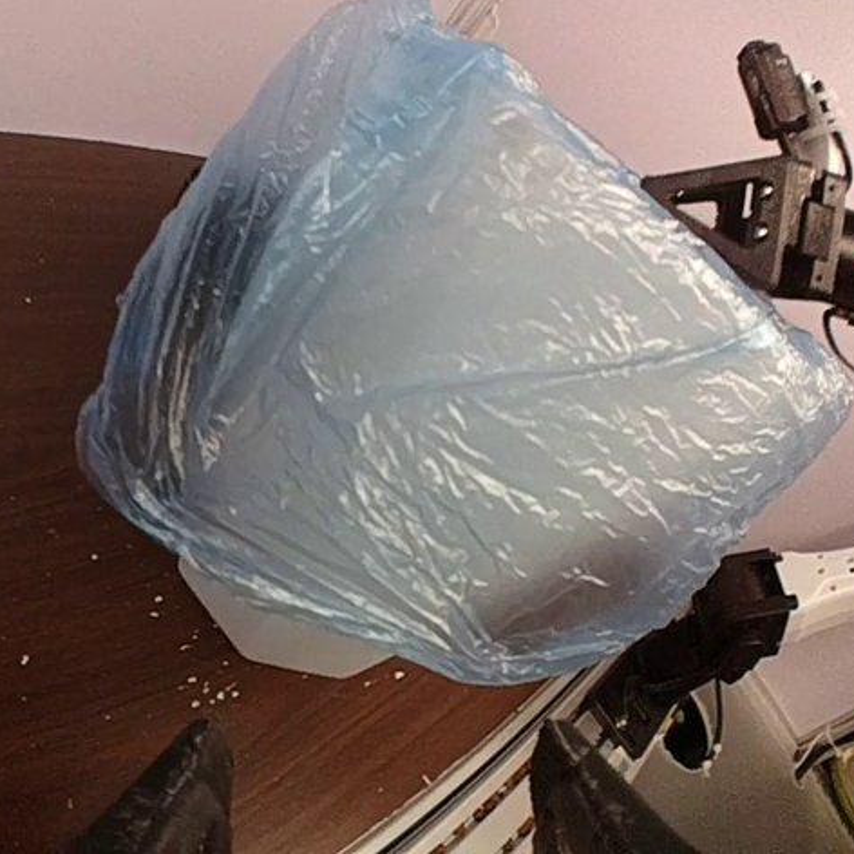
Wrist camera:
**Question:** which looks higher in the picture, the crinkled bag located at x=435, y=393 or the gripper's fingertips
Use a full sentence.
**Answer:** In the picture, the crinkled bag located at x=435, y=393 appears higher than the gripper's fingertips.

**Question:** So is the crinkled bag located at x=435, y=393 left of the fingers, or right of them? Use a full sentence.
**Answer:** To center on the crinkled bag, the arm must translate right.

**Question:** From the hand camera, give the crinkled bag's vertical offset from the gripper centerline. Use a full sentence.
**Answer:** According to the wrist camera, the crinkled bag sits relative to the claw's center line at 0.038 m up.

